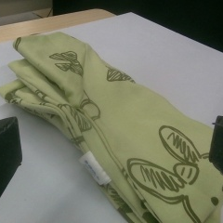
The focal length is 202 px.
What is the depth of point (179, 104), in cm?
25.3
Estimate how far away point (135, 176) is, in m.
0.14
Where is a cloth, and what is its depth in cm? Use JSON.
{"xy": [120, 115], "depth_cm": 19.0}
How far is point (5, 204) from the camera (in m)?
0.14
